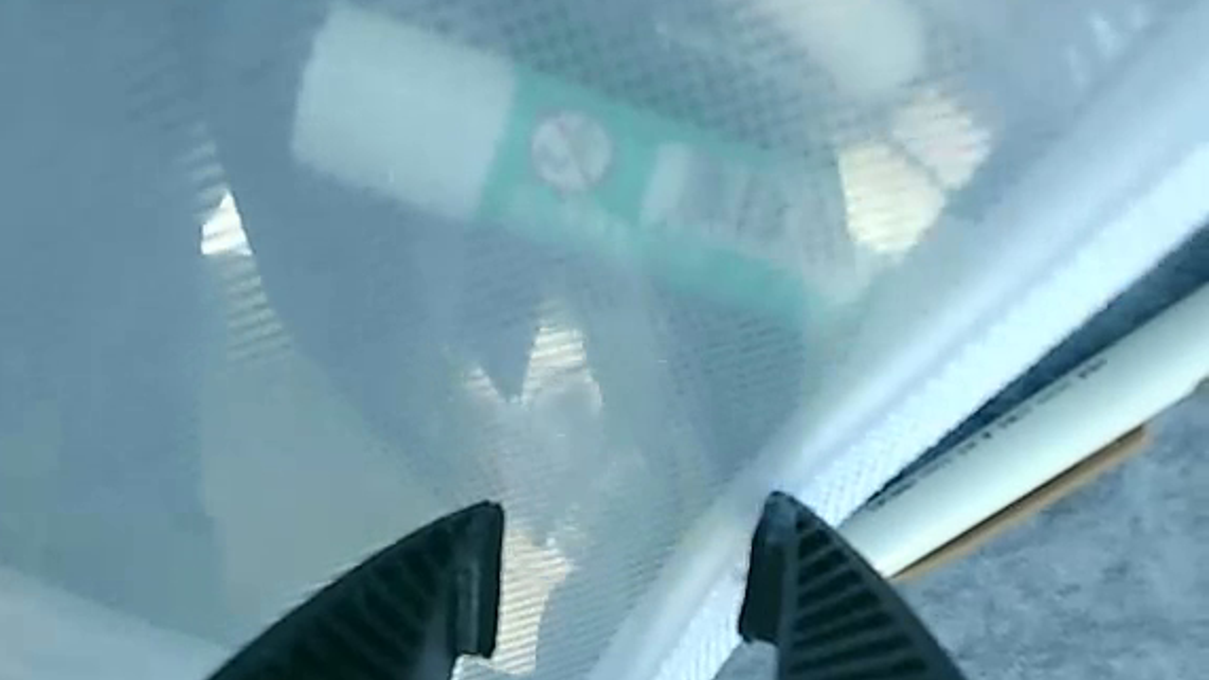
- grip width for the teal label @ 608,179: 2.0 cm
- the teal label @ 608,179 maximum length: 4.7 cm
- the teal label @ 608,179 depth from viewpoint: 12.4 cm
